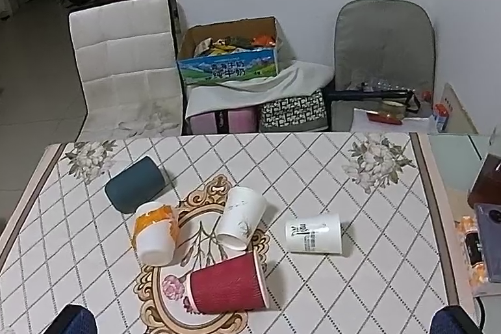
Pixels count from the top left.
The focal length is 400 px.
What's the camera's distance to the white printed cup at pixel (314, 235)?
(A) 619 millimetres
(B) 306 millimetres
A
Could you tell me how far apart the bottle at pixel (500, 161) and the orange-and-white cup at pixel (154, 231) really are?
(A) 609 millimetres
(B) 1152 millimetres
A
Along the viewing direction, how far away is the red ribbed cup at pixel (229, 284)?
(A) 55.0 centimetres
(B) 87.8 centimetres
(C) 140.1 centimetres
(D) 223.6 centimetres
A
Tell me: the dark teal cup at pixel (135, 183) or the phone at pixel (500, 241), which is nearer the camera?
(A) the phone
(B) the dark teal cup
A
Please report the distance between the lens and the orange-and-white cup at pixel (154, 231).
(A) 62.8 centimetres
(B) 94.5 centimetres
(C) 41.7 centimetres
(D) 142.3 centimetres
A
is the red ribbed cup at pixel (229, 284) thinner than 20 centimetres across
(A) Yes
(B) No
A
